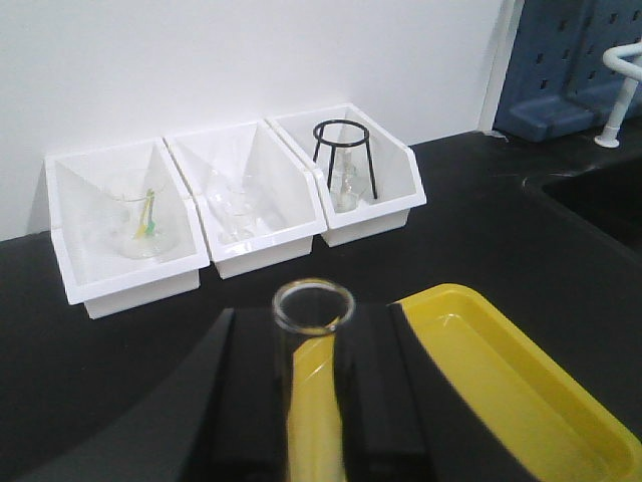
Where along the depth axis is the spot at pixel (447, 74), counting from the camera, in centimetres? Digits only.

89.6

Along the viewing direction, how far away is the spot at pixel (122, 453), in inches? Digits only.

2.5

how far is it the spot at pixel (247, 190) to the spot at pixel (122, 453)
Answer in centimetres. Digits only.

73.2

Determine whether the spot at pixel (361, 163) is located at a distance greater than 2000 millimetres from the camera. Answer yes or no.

No

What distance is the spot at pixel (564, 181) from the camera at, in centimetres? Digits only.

85.8

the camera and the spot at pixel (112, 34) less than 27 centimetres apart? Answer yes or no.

No

